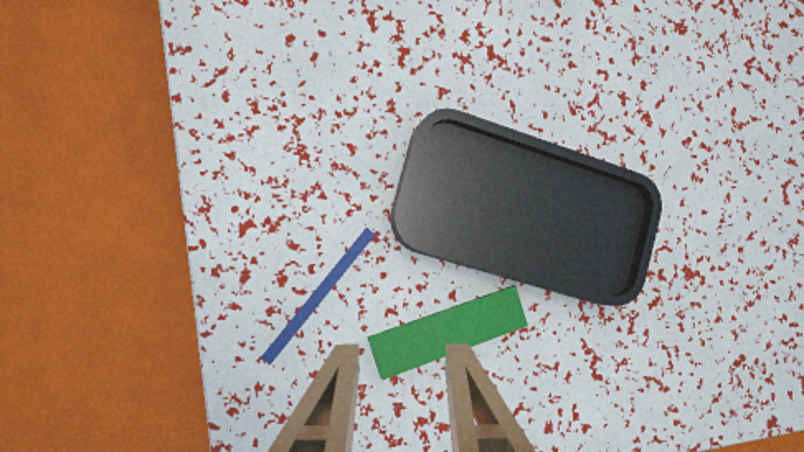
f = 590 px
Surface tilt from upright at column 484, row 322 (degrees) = 90°
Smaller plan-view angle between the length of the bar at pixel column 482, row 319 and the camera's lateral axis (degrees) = 18°
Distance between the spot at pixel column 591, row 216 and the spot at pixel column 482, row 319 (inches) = 5.1 inches
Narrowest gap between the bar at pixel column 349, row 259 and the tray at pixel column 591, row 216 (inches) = 0.5 inches
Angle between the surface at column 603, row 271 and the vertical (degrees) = 90°
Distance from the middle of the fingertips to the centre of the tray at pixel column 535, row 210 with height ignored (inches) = 7.3 inches
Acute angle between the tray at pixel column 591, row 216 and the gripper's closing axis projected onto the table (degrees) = 15°
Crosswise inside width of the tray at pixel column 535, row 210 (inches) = 3.8 inches
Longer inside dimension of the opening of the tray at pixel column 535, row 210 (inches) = 8.0 inches
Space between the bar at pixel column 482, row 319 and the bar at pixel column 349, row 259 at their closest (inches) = 1.8 inches
